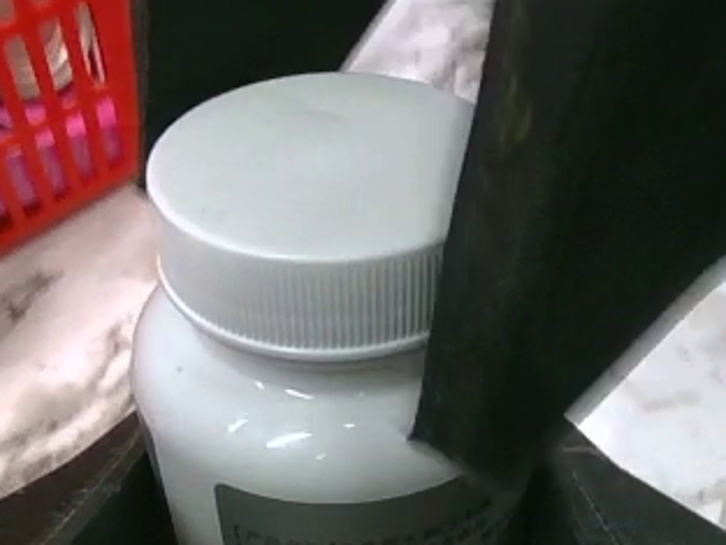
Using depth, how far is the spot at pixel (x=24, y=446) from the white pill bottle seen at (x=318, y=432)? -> 12.1 inches.
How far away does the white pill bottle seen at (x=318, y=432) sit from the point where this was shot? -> 3.5 inches.
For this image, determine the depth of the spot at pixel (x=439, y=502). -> 3.7 inches.
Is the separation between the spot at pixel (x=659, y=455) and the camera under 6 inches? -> Nope.
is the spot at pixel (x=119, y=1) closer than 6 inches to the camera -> Nope.
